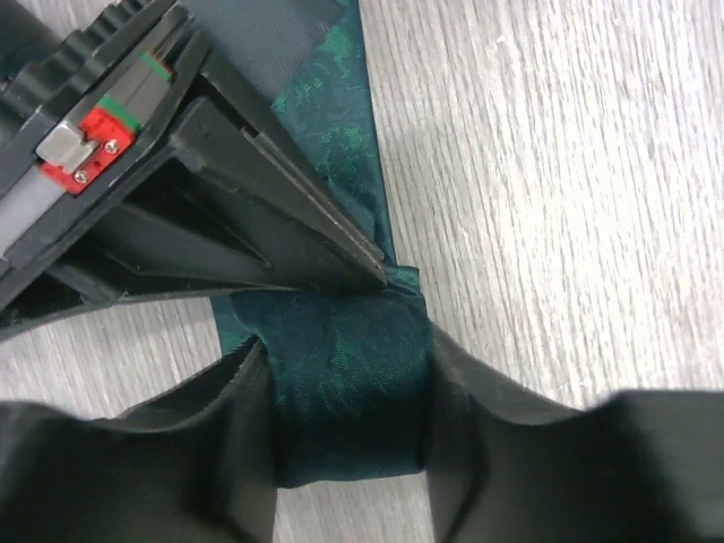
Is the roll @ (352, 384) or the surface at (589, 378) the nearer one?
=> The roll @ (352, 384)
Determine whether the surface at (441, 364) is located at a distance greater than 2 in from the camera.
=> Yep
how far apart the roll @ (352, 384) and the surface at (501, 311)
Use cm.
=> Approximately 6.9 cm
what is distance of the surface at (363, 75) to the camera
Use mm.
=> Approximately 153 mm
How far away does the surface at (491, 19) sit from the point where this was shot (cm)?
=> Approximately 14.6 cm
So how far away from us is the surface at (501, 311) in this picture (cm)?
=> Approximately 15.8 cm
